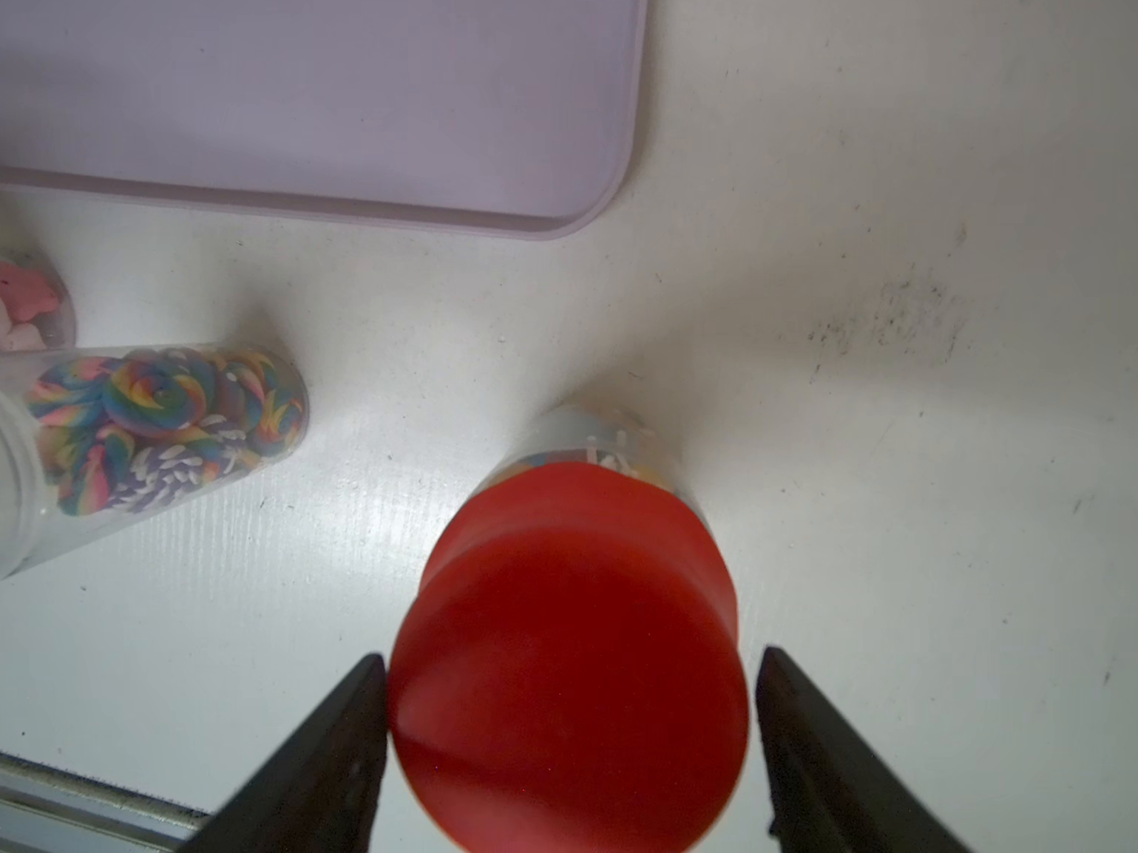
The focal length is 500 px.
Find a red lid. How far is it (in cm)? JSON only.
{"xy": [567, 684], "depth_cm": 8.3}
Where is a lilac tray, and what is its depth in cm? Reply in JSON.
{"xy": [429, 97], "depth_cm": 19.7}
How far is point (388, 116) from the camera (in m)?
0.200
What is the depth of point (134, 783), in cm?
25.9
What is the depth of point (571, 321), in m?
0.206
